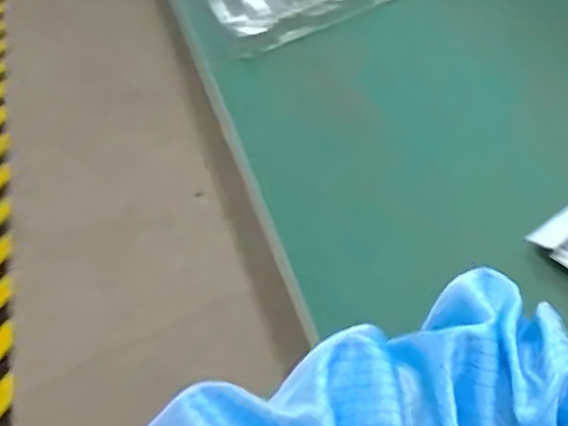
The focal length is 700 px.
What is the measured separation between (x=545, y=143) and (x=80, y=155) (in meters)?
1.353

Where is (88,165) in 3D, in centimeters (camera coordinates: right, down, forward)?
(-40.7, -11.0, 172.6)

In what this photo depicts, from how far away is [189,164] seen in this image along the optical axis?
1.593 meters

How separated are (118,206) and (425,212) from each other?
1073 mm

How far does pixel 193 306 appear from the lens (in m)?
1.479

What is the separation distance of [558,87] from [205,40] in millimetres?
307

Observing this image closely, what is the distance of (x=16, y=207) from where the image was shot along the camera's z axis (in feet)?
5.666

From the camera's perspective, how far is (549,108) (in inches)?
23.32

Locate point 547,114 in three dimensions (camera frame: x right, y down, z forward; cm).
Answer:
(23.6, -8.9, 59.3)

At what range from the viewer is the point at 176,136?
1.656 meters

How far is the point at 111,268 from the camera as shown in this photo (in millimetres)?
1532

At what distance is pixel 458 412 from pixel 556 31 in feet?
1.463

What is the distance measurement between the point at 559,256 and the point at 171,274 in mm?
1188

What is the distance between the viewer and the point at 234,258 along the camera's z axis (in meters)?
1.487

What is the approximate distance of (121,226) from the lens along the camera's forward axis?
1.565 m

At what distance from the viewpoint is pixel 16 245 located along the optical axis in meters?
1.666

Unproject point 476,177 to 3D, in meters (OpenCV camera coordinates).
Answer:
(0.171, -0.031, 0.605)
